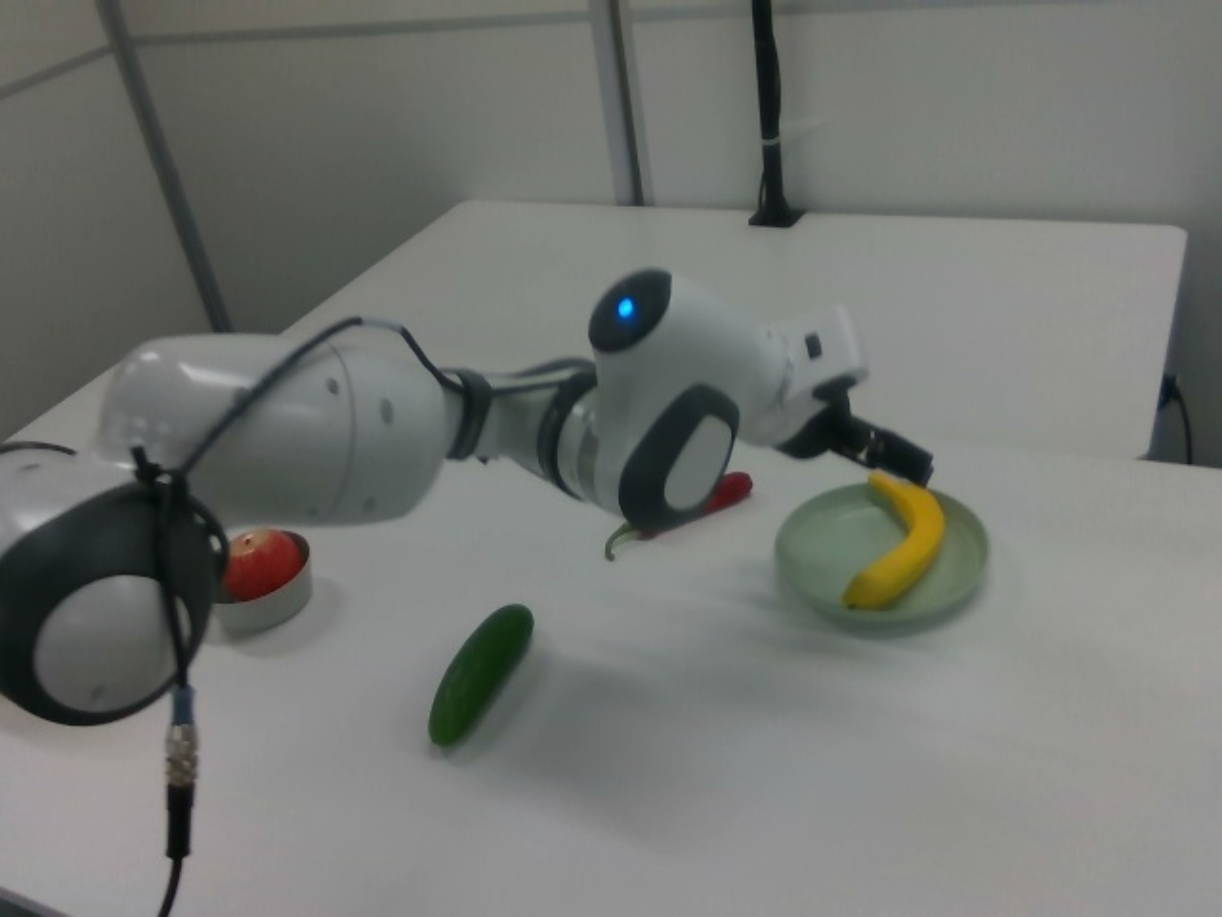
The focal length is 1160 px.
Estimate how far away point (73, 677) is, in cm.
51.9
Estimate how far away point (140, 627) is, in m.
0.53
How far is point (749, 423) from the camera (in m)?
0.85
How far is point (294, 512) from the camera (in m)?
0.64
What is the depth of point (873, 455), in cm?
90.6
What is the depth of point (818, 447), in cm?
91.2
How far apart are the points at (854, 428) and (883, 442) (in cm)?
2.7
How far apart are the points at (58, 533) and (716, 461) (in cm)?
42.9
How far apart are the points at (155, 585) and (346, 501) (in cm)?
12.8
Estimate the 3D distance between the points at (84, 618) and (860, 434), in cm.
60.3
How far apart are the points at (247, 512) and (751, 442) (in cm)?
40.7
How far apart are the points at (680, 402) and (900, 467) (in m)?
0.23
